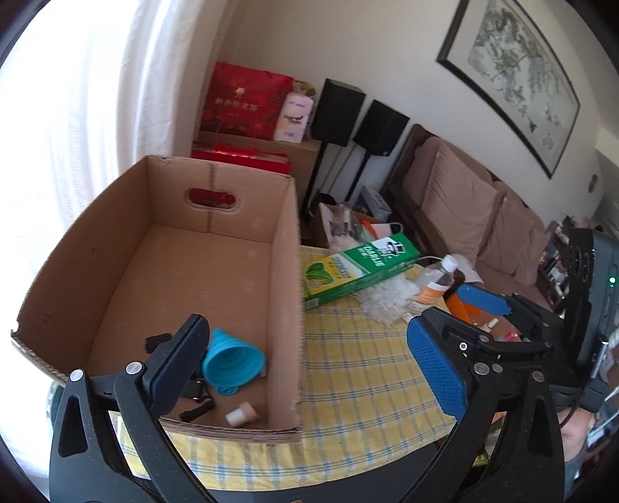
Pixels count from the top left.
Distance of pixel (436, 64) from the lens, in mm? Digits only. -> 785
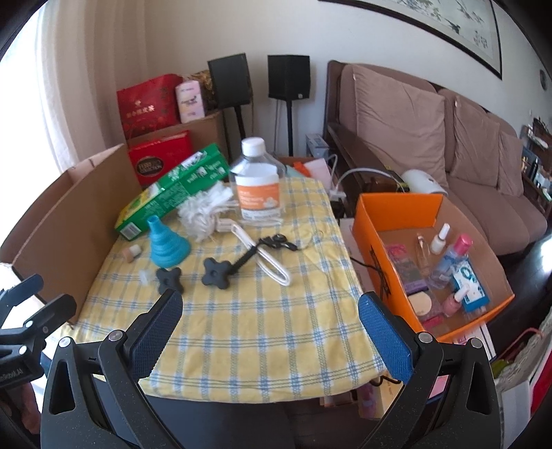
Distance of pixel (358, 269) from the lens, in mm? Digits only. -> 359
